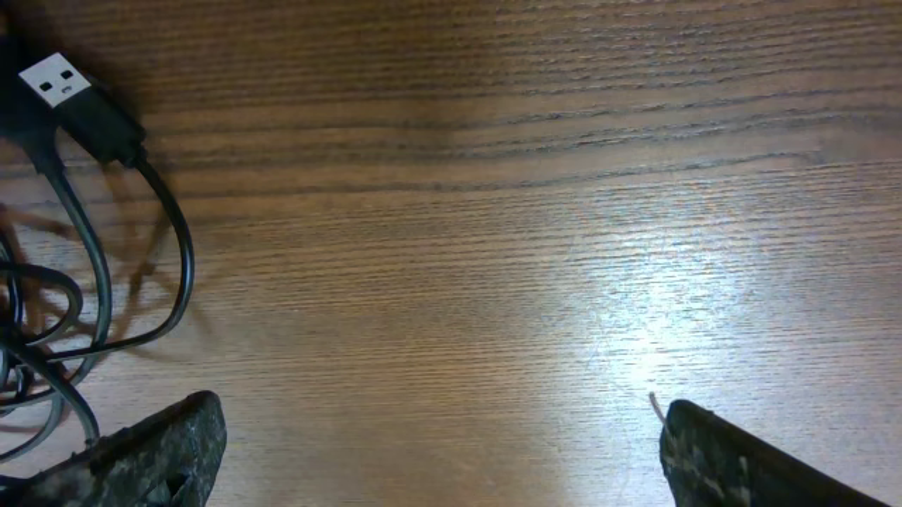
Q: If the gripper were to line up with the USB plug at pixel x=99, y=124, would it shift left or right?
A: left
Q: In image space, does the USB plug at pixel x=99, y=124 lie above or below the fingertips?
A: above
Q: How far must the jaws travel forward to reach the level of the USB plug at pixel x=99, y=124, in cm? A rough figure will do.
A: 6 centimeters
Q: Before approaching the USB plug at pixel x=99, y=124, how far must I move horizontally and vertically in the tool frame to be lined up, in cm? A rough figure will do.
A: left 10 centimeters / up 5 centimeters
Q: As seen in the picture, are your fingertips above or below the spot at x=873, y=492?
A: above
